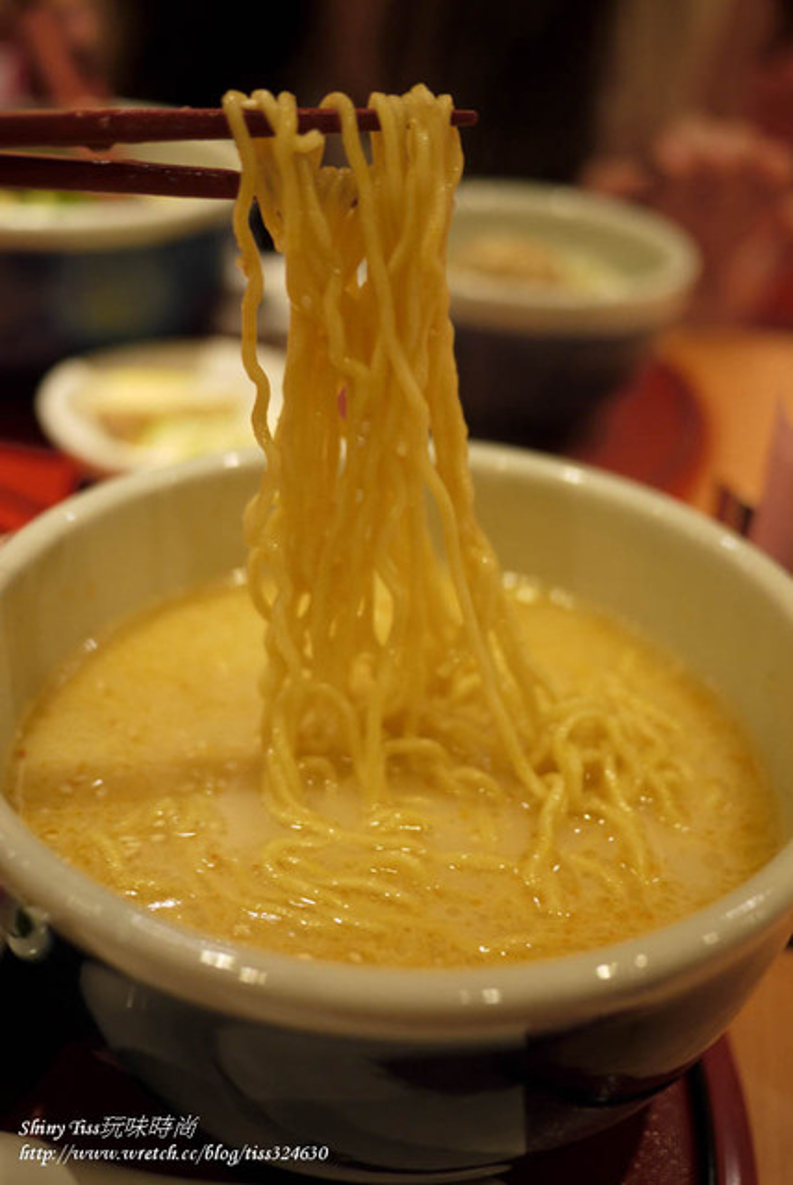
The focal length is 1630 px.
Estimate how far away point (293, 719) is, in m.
0.628
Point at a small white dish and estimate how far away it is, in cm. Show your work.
Pixel: (152, 404)
Edge pixels: (39, 421), (280, 384)
Size in the image = √((280 - 39)² + (421 - 384)²) = 244 px
Actual size ≈ 13.3 cm
Depth = focal length × actual size / size in the image = 1630 × 13.3 / 244 = 88.8 cm
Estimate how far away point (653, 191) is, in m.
1.122
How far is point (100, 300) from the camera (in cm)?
92.1
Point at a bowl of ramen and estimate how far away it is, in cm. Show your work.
Pixel: (556, 302)
Edge pixels: (493, 437), (604, 199)
Size in the image = √((604 - 493)² + (437 - 199)²) = 263 px
Actual size ≈ 14.4 cm
Depth = focal length × actual size / size in the image = 1630 × 14.4 / 263 = 89.2 cm
